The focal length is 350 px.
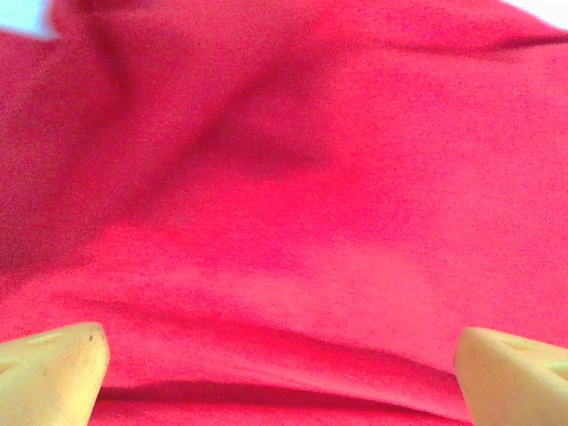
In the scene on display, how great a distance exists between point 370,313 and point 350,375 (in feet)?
0.11

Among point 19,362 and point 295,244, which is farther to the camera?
point 295,244

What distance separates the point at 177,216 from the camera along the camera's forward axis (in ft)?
0.48

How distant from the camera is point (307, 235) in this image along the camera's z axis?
6.61 inches

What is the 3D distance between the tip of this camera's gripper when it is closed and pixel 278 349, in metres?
0.07

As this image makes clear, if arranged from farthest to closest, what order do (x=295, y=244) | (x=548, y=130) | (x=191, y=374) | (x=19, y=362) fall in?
(x=548, y=130) > (x=295, y=244) > (x=191, y=374) > (x=19, y=362)

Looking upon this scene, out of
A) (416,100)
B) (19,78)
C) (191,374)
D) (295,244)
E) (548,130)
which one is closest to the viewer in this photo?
(19,78)

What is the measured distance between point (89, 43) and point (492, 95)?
0.702 ft

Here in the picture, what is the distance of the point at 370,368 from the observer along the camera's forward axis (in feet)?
0.59

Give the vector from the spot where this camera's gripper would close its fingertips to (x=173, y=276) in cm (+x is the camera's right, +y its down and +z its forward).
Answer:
(-4.4, -1.0, 4.9)

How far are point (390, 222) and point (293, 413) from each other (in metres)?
0.11

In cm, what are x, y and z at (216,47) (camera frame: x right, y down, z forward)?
(-2.6, -6.9, 14.3)

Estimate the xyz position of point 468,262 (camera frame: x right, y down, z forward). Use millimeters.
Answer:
(113, 27, 205)

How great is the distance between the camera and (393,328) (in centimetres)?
18.1

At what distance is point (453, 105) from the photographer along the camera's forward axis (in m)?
0.20

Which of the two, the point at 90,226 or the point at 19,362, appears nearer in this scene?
the point at 19,362

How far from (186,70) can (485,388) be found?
5.64 inches

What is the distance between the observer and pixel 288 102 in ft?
0.52

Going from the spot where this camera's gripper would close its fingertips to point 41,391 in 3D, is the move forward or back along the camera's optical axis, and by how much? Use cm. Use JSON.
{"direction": "back", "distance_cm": 2.3}

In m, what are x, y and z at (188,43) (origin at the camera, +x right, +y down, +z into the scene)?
(-0.036, -0.069, 0.139)

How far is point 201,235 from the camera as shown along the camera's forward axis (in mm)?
150

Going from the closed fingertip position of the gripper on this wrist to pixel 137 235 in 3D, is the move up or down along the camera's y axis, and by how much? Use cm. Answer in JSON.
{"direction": "up", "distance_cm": 2.6}

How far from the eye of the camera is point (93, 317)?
13.3cm

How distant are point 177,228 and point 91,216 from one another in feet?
0.11

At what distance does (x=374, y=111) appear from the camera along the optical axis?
17.5cm

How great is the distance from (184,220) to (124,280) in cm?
3.3

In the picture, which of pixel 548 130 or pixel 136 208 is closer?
pixel 136 208
